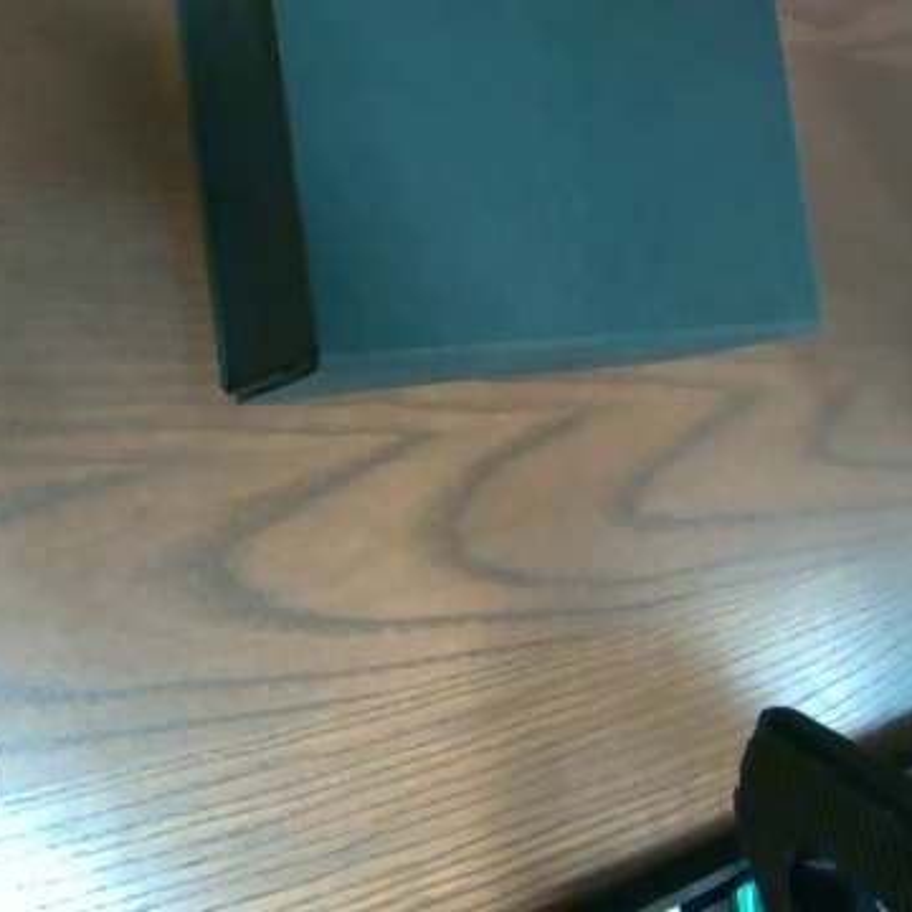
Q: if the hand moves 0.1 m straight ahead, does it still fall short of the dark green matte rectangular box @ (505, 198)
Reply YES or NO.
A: YES
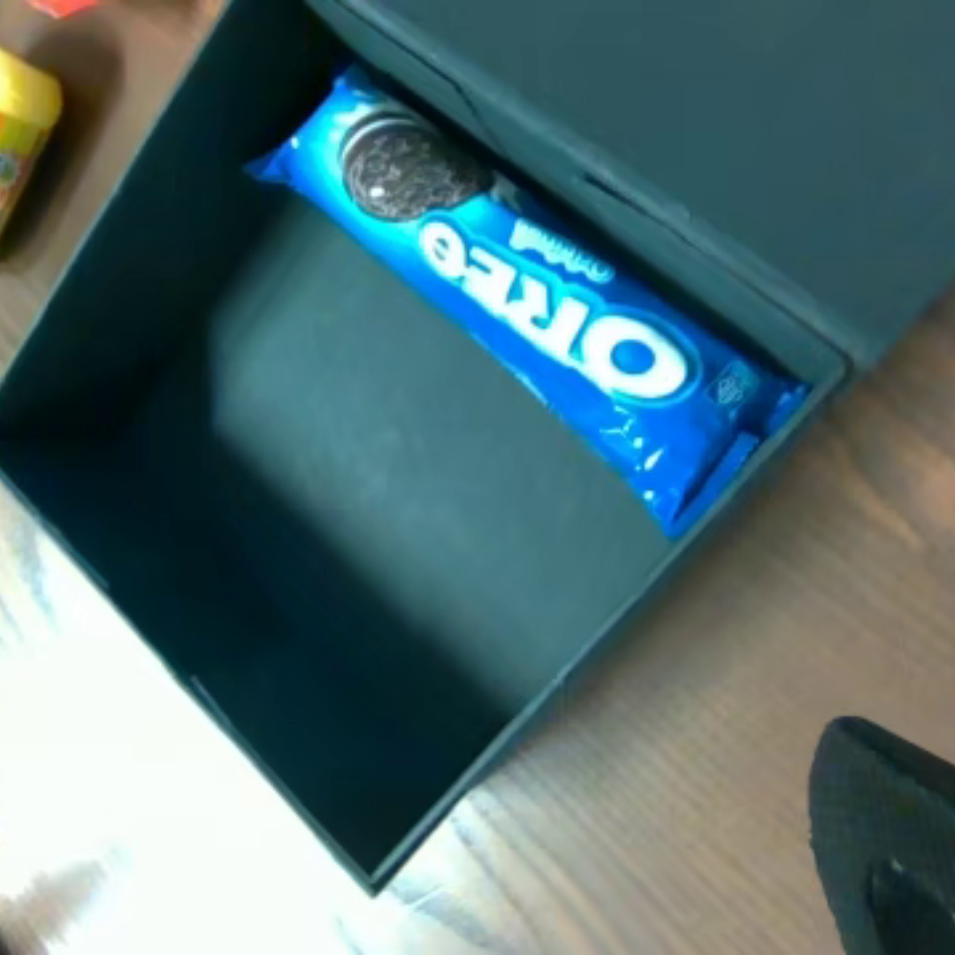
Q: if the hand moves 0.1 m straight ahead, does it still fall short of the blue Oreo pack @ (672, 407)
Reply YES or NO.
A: YES
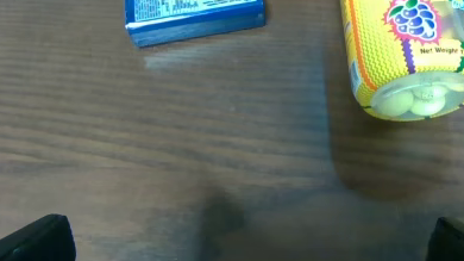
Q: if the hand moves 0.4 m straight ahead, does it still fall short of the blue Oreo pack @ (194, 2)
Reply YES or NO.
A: NO
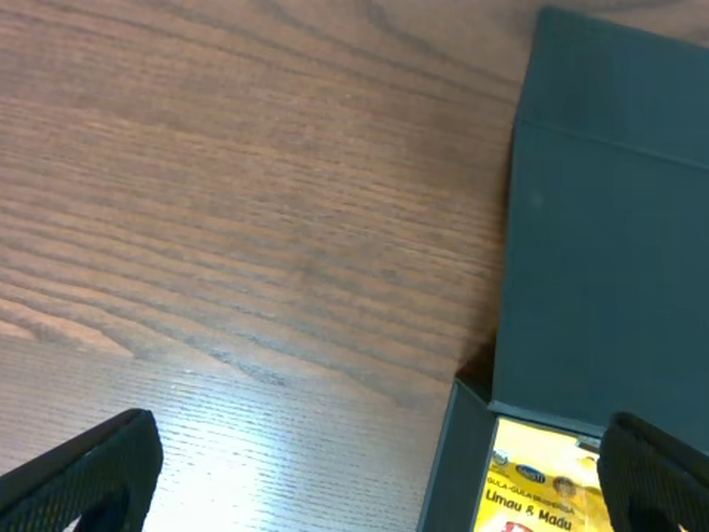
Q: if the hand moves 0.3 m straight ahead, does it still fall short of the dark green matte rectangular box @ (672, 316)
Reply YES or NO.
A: NO
